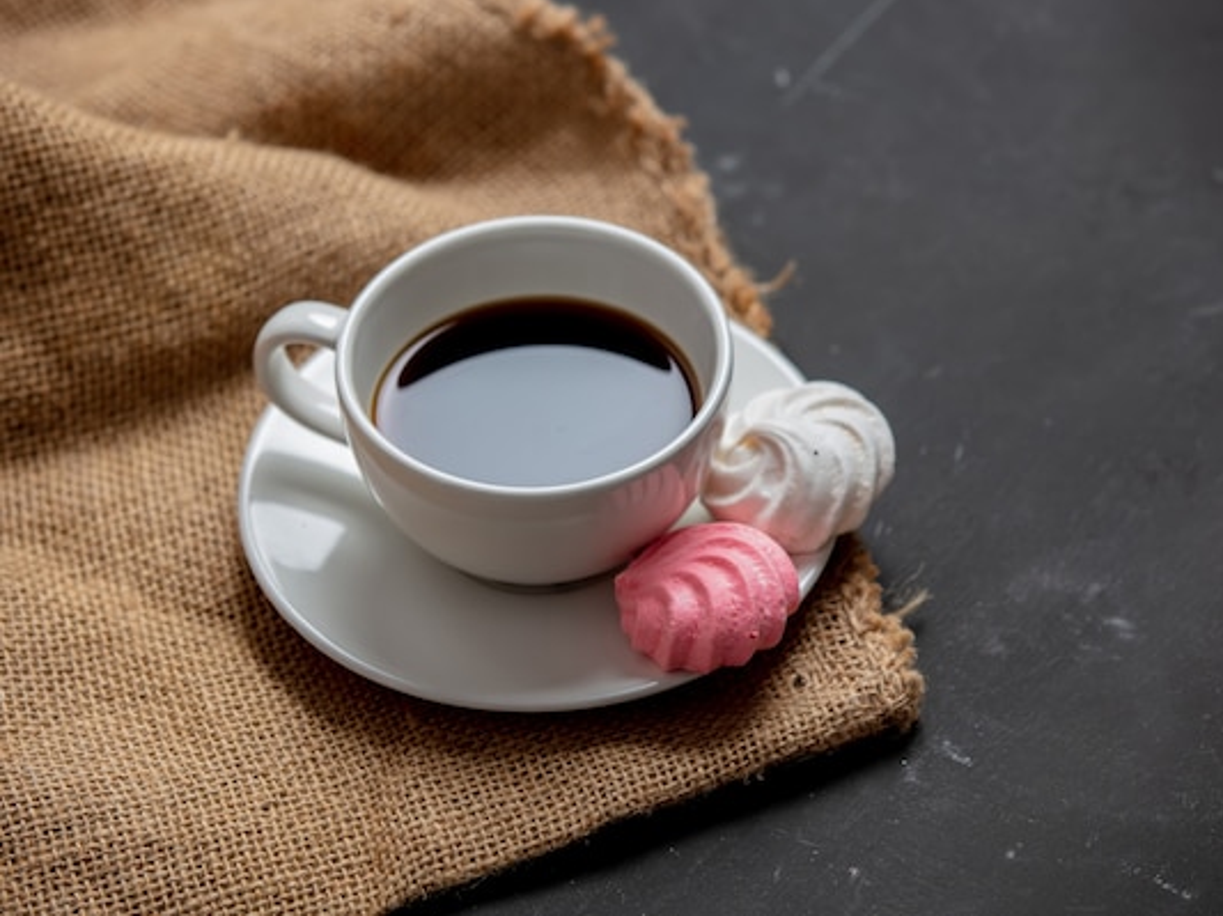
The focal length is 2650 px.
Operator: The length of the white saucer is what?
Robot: Best guess, 5.4 inches.
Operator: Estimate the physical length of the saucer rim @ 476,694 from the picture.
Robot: Estimated 5.4 inches.
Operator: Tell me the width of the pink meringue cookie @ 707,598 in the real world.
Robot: Maybe 1.7 inches.
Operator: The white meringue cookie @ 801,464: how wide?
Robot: 1.9 inches or so.
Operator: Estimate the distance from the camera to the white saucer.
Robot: That's 25.6 inches.
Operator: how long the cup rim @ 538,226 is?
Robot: 3.7 inches.
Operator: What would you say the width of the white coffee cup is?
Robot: It's about 4.5 inches across.
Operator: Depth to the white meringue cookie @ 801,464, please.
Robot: Somewhere near 25.4 inches.
